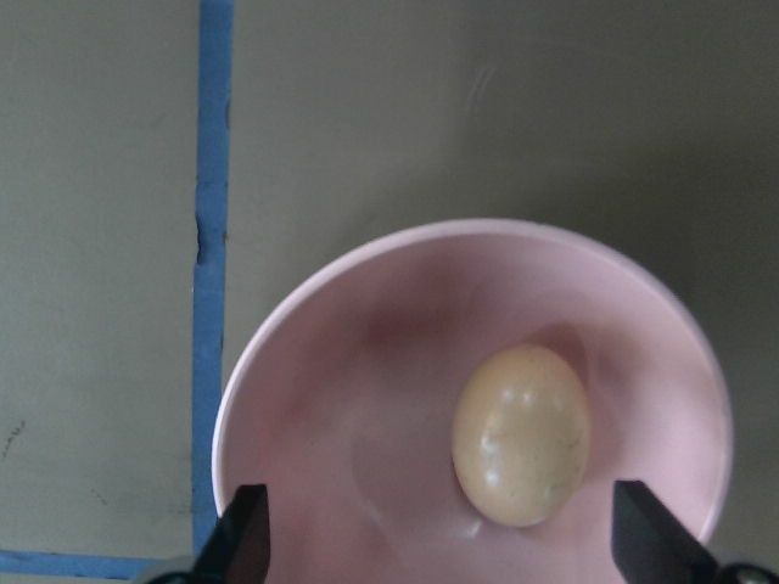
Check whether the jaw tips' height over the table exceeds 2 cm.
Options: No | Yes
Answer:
Yes
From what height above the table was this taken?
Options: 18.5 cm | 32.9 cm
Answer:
18.5 cm
